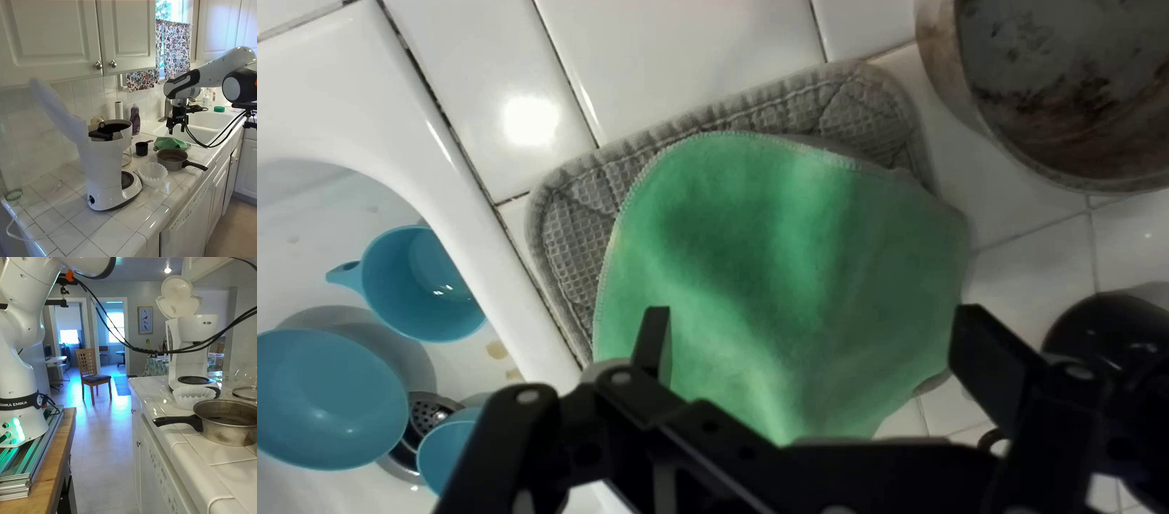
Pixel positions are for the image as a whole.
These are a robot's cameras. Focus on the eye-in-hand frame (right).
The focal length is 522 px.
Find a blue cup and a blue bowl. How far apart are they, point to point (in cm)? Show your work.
Blue cup: pixel (424, 286), depth ≈ 41.9 cm
Blue bowl: pixel (329, 400), depth ≈ 45.7 cm
Offset in the image plane ≈ 14.5 cm
Depth offset = 45.7 - 41.9 = 3.8 cm
Straight-line distance = sqrt(offset in the image plane^2 + depth offset^2) = sqrt(14.5^2 + 3.8^2) = 15.0 cm
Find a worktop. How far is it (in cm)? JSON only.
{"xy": [683, 56], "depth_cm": 22.8}
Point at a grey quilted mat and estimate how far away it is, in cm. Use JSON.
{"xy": [577, 232], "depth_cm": 24.0}
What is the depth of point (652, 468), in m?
0.099
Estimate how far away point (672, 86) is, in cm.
23.2
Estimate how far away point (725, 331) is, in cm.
21.4
